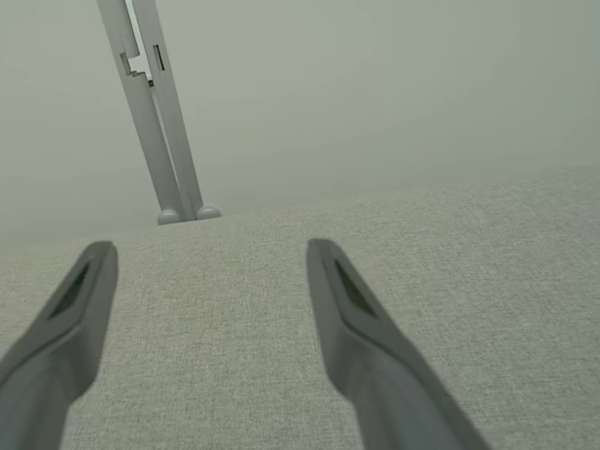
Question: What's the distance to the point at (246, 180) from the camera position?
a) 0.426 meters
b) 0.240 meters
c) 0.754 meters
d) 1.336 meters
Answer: c) 0.754 meters

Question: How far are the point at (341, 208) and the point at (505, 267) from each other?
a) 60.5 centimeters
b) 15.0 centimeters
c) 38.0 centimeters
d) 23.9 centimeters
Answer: b) 15.0 centimeters

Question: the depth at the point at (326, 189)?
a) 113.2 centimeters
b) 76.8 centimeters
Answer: b) 76.8 centimeters

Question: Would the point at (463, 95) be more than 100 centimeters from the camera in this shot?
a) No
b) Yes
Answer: a) No

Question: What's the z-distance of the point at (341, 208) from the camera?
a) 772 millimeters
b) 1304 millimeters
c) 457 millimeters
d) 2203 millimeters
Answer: c) 457 millimeters

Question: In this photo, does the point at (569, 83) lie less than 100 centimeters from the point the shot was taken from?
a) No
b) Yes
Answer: b) Yes

